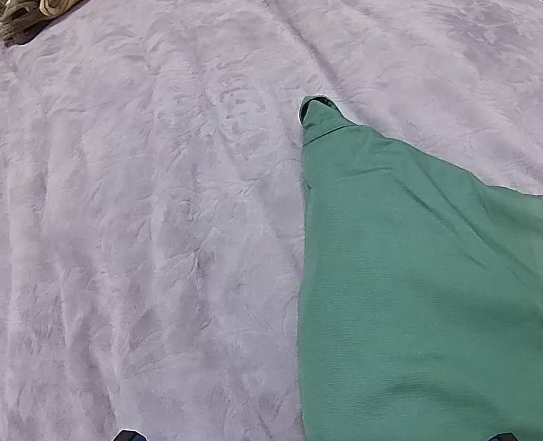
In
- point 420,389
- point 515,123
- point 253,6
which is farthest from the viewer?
point 253,6

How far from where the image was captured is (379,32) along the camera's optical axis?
1.382ft

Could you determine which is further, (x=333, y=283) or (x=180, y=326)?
(x=180, y=326)

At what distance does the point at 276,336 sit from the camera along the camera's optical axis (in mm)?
281

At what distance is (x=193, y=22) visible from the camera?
0.47 metres

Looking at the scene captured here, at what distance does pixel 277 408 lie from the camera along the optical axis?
25.7cm

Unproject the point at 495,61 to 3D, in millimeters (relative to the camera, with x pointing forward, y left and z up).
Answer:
(376, -239, 197)

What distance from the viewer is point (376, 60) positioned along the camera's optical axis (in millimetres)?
395

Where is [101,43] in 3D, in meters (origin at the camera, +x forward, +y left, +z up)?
(0.516, 0.251, 0.275)

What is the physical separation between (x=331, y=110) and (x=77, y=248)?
26.6cm

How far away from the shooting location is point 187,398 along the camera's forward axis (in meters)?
0.26

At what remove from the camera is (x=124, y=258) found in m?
0.34

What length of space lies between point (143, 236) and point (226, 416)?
0.17m

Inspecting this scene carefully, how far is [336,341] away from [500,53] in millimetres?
385

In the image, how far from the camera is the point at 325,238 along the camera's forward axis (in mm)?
260

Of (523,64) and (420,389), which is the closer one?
(420,389)

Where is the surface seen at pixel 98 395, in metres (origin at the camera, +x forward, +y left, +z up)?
(0.280, 0.145, -0.132)

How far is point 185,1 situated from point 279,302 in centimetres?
45.9

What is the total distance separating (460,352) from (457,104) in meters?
0.26

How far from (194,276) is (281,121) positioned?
16.3cm

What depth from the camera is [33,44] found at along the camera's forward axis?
58.0 centimetres

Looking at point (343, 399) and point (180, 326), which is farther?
point (180, 326)

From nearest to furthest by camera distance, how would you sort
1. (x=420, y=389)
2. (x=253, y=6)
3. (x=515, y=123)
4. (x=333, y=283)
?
1. (x=420, y=389)
2. (x=333, y=283)
3. (x=515, y=123)
4. (x=253, y=6)
